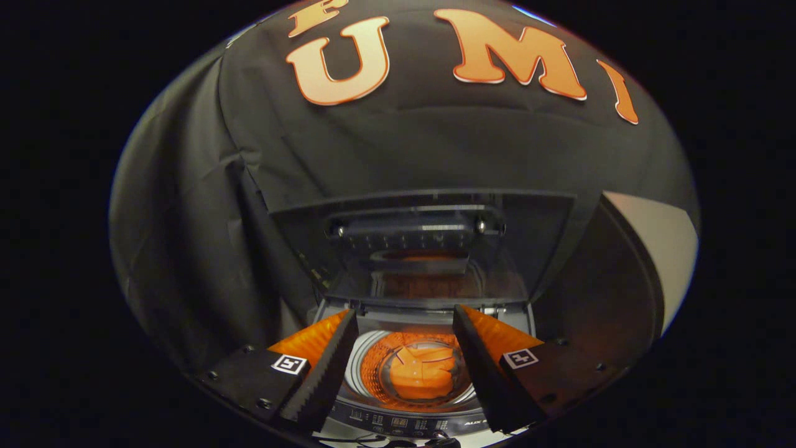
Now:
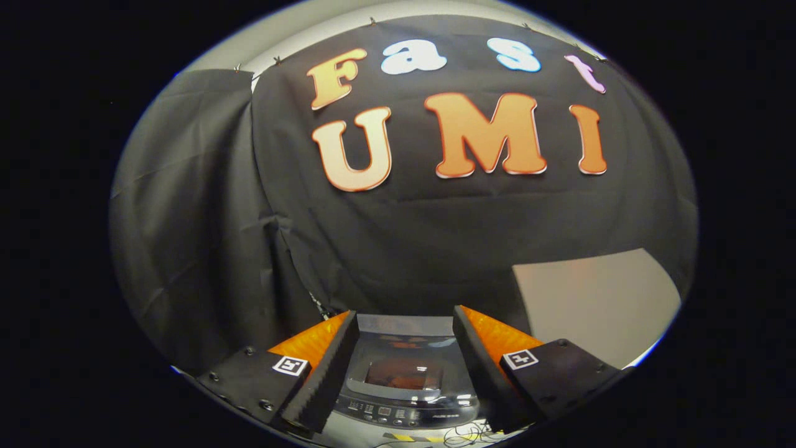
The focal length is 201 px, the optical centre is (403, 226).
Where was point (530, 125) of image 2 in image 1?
[564, 56]
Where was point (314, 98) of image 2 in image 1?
[292, 29]
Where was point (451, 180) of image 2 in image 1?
[474, 86]
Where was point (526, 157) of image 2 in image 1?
[565, 81]
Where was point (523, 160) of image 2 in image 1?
[562, 82]
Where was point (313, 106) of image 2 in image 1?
[290, 34]
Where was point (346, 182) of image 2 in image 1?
[327, 95]
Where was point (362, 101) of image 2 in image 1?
[351, 18]
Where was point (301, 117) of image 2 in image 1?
[277, 45]
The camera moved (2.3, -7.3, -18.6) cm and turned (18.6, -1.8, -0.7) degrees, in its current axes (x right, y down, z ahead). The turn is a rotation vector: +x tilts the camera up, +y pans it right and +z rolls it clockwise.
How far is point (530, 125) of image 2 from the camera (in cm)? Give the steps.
Same point in image 1: (564, 56)
Lens distortion: too large to triangulate
Estimated depth ~ 43.5 cm
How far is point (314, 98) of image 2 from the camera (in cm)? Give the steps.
Same point in image 1: (292, 29)
Lens distortion: too large to triangulate
Estimated depth ~ 57.1 cm
